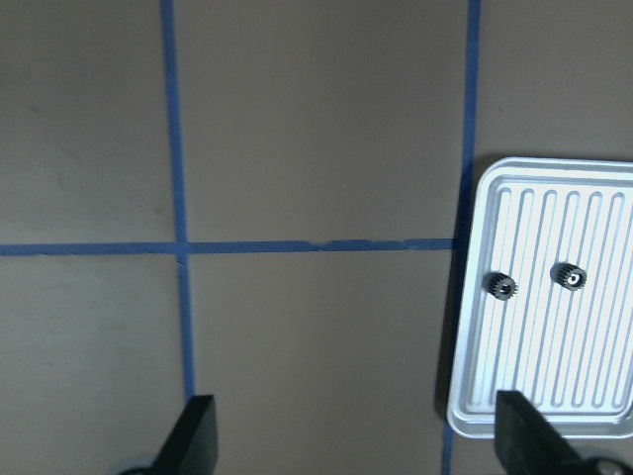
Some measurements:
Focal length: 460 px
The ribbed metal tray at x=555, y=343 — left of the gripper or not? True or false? false
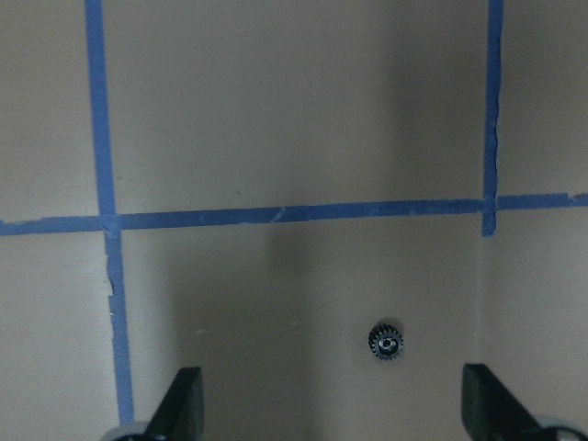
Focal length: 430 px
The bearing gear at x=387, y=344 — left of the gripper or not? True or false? false
